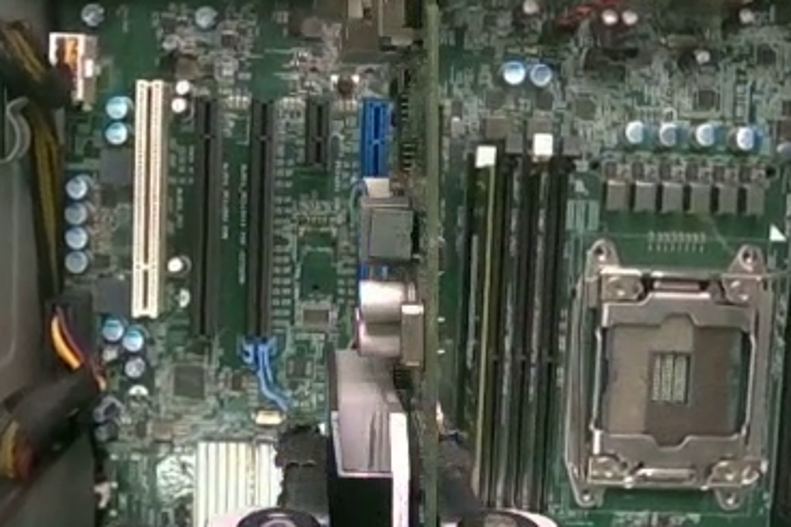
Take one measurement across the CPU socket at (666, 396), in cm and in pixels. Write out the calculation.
Real size ≈ 8.4 cm
Opposite edges: (664, 489), (671, 270)
Size in the image = √((671 − 664)² + (489 − 270)²) = 219 px
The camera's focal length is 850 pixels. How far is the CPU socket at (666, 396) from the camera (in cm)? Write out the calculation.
Distance from the camera = focal length × real size / size in the image = 850 × 8.4 / 219 = 32.6 cm
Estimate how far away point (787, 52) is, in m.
0.313
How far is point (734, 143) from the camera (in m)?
0.310
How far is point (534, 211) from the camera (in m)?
0.314
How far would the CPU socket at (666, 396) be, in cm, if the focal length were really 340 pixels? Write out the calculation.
Distance from the camera = focal length × real size / size in the image = 340 × 8.4 / 219 = 13.0 cm
